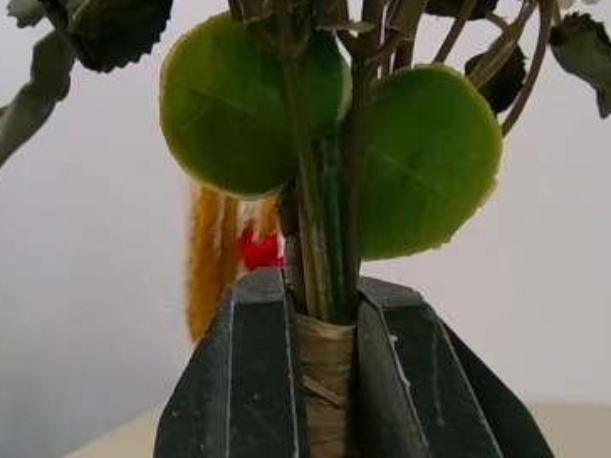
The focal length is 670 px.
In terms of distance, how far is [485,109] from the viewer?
0.093 metres

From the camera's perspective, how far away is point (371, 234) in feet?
0.300

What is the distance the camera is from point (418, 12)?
91 mm

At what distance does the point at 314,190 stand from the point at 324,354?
0.022 metres

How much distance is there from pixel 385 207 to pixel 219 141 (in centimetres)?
2.4

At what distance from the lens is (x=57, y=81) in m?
0.115

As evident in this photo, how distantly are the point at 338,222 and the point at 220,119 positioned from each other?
0.021 metres

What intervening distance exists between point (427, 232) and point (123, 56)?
5.4cm

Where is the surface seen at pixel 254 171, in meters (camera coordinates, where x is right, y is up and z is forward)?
(-0.007, 0.008, 0.091)

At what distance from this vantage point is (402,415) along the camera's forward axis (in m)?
0.067

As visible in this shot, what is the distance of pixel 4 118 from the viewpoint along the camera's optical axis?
0.116m

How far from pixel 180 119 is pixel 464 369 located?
0.161 ft

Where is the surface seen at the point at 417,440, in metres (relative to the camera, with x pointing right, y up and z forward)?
(0.010, -0.020, 0.063)

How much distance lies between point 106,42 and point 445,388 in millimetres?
71

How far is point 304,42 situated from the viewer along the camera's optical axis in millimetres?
86

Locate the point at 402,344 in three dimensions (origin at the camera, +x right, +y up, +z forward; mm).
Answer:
(11, -13, 75)

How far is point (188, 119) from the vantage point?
0.090 metres

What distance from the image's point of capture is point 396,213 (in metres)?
0.091
